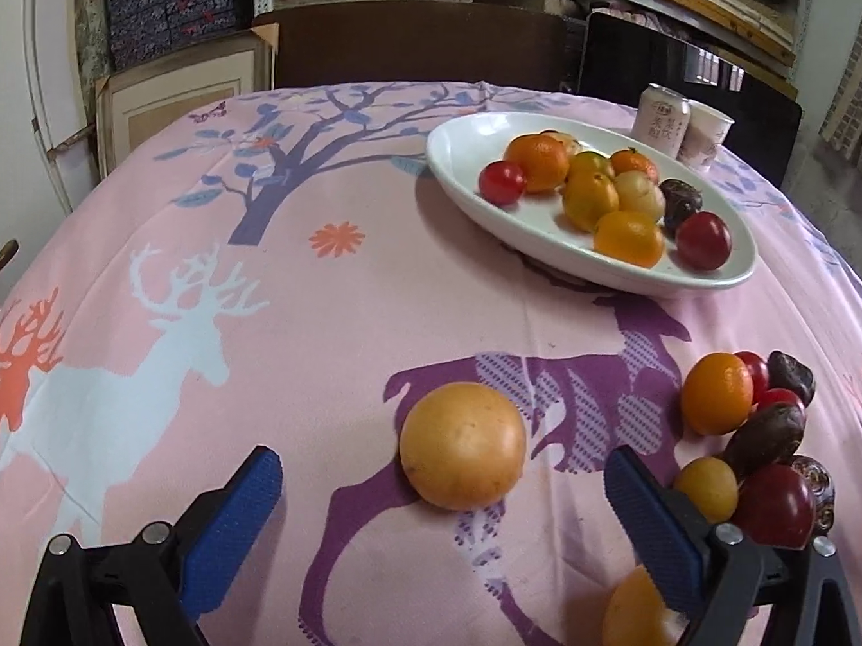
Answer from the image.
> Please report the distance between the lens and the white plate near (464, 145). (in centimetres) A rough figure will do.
28 cm
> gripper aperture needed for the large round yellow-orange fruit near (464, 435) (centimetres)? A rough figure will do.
4 cm
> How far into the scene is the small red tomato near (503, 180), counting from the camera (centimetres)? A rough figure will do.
23 cm
